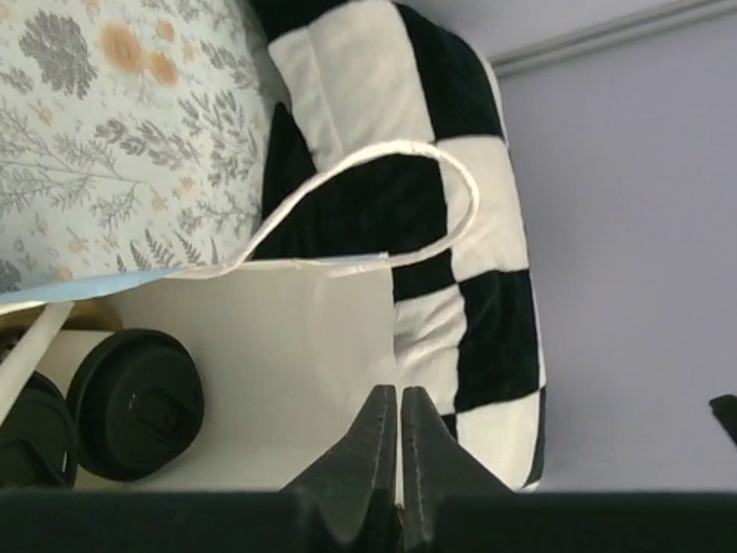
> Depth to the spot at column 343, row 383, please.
0.36 m.
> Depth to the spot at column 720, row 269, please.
0.80 m.
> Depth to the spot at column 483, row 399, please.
0.67 m.
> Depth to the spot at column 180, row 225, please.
0.58 m.
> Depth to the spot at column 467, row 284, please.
0.66 m.
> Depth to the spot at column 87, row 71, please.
0.52 m.
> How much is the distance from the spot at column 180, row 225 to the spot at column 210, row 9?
0.23 m.
